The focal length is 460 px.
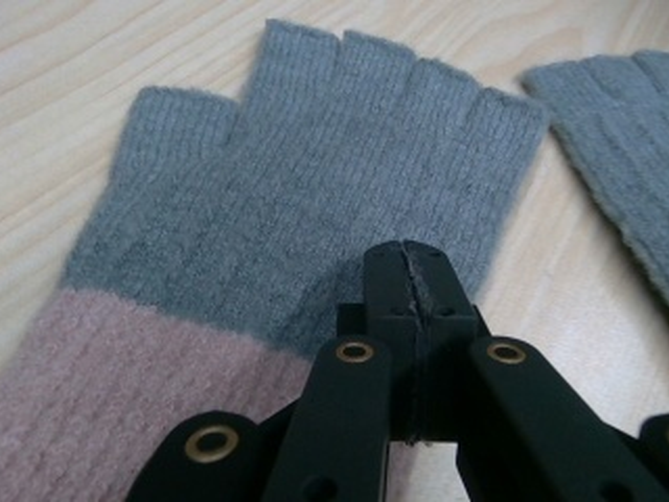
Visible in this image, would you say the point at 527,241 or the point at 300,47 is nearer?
the point at 527,241

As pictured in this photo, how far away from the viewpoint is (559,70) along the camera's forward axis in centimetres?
16.5

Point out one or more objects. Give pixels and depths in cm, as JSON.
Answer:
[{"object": "fingerless glove", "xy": [264, 189], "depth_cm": 13.1}]

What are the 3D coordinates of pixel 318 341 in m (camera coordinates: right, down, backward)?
(-0.004, 0.022, -0.111)

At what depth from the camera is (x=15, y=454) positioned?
0.098m

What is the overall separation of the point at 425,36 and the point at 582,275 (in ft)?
0.332

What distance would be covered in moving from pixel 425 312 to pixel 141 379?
6.9 centimetres

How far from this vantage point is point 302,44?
0.155 meters

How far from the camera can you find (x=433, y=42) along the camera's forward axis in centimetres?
16.4

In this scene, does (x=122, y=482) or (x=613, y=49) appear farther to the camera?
(x=613, y=49)

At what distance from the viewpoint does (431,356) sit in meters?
0.075

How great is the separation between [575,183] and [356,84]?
0.079 meters

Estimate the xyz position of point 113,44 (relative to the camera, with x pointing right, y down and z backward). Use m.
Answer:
(-0.069, -0.065, -0.146)

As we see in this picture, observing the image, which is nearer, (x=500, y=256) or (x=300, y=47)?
(x=500, y=256)

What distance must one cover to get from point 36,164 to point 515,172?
139 mm

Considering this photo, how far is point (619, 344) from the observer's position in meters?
0.121

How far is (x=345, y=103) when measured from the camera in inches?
5.78

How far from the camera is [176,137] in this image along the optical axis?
0.134 meters
